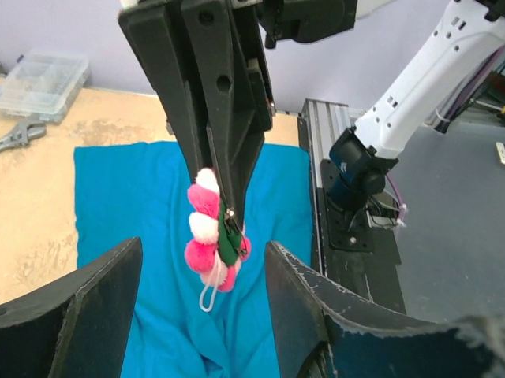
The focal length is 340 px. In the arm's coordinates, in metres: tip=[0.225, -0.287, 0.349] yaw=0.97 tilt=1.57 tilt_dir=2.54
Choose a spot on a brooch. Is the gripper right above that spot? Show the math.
Brooch: at (208, 235)
Going straight down, the gripper lands at: (202, 285)
Offset right in the image ≈ 0.002 m
Offset up in the image ≈ 0.017 m
Image right, in the arm's axes = (cos(yaw), sin(yaw)) = (cos(0.97), sin(0.97)) = (0.565, 0.825)
Image up, in the arm's axes = (-sin(yaw), cos(yaw)) = (-0.825, 0.565)
Move = offset right × image right + offset up × image up = 0.002 × (0.565, 0.825) + 0.017 × (-0.825, 0.565) = (-0.013, 0.011) m
Target = tip + move = (0.225, -0.287) + (-0.013, 0.011) = (0.212, -0.276) m
Distance to move = √((-0.013)² + 0.011²) = 0.017 m
Lined up (within 0.02 m)? 0.017 < 0.02, so yes
